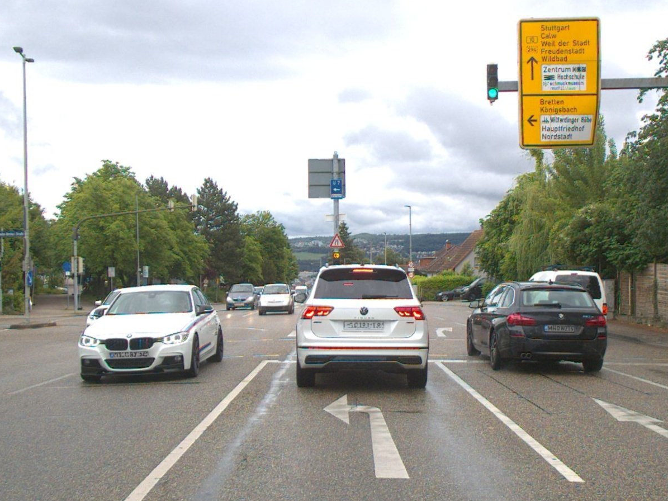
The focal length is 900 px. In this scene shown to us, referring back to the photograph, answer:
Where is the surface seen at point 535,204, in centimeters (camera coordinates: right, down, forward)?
(1032, -223, 4602)

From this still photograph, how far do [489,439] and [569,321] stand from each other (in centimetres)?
598

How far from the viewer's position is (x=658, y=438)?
8.51m

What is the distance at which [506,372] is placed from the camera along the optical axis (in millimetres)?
14606

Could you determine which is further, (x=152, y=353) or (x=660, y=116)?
(x=660, y=116)

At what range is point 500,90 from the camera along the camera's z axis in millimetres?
22027

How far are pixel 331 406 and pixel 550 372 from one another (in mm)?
5243

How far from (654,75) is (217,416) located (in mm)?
21057

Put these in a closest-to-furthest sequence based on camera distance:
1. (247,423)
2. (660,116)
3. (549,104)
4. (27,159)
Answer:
1. (247,423)
2. (549,104)
3. (660,116)
4. (27,159)

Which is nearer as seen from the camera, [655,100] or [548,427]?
[548,427]

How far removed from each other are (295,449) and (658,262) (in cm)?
2377

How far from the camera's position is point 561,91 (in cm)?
2193

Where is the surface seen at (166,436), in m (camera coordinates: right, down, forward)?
(-1.61, 1.70, 8.65)

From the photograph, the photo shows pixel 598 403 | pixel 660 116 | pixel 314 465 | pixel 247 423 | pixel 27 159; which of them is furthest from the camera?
pixel 27 159

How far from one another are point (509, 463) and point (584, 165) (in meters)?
29.8

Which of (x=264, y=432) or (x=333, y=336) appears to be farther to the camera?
(x=333, y=336)

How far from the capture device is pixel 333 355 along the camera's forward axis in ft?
38.0

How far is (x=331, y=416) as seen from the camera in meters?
9.59

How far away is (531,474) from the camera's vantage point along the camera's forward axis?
6718 millimetres

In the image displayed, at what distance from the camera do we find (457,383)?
12775 millimetres

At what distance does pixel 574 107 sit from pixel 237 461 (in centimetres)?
1668

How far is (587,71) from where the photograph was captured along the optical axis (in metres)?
21.9

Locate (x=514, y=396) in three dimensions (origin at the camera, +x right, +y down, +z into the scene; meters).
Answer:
(2.29, 1.76, 11.37)
